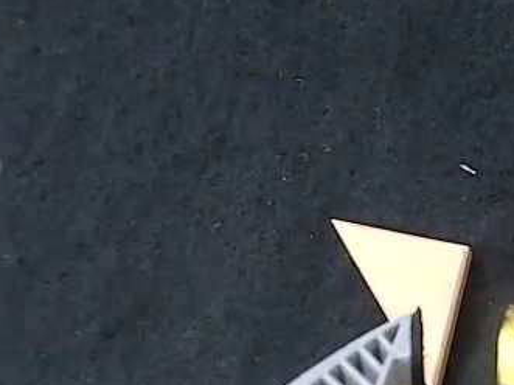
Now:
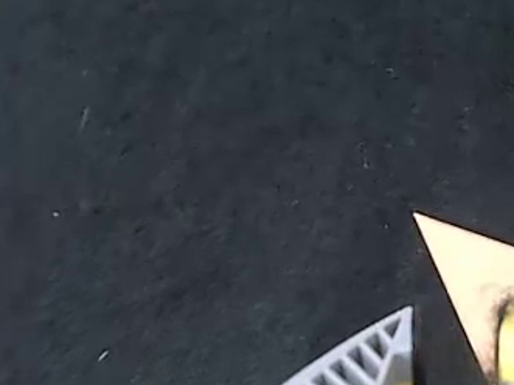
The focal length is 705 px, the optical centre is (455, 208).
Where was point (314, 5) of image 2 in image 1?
[216, 25]
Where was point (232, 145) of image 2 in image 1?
[148, 176]
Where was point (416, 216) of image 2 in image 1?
[336, 223]
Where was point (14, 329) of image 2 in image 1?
out of view
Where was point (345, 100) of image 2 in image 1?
[256, 116]
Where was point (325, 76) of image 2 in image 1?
[234, 95]
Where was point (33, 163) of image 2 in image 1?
out of view
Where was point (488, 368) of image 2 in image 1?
hidden
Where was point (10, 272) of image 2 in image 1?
out of view
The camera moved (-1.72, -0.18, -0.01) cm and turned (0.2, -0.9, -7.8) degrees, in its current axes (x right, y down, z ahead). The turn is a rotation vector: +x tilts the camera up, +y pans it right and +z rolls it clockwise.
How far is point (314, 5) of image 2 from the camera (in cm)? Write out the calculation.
Same point in image 1: (216, 25)
Lens distortion: small
Corrected for the turn = (216, 25) rotated by (-0.2, 0.9, 7.8) degrees = (255, -1)
Shift in x = 255 − 314 = -59 px
Pixels from centre = 255 − 455 = -200 px
Depth = (focal length × move right − pixels from centre × move ahead) / shift = (705 × (-1.72) − (-200) × (-0.01)) / (-59) = (-1212.6 − 2) / (-59) = -1214.6 / (-59) = 20.6 cm
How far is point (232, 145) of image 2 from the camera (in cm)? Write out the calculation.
Same point in image 1: (148, 176)
Lens distortion: small
Corrected for the turn = (148, 176) rotated by (-0.2, 0.9, 7.8) degrees = (168, 138)
Shift in x = 168 − 232 = -64 px
Pixels from centre = 168 − 455 = -287 px
Depth = (focal length × move right − pixels from centre × move ahead) / shift = (705 × (-1.72) − (-287) × (-0.01)) / (-64) = (-1212.6 − 2.87) / (-64) = -1215.47 / (-64) = 19.0 cm
